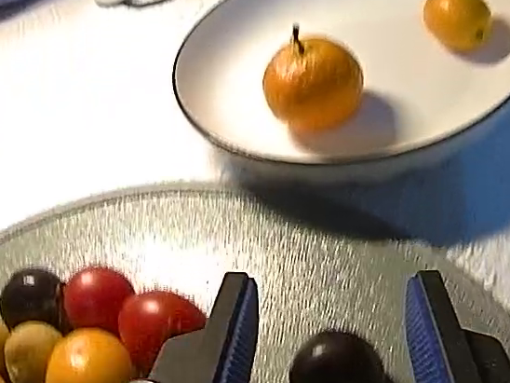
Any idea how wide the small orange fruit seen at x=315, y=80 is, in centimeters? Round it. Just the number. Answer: 4
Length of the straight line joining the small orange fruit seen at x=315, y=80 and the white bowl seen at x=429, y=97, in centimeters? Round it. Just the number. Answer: 6
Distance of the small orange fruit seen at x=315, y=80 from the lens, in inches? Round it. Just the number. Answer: 9
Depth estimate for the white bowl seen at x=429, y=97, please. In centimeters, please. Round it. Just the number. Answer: 26
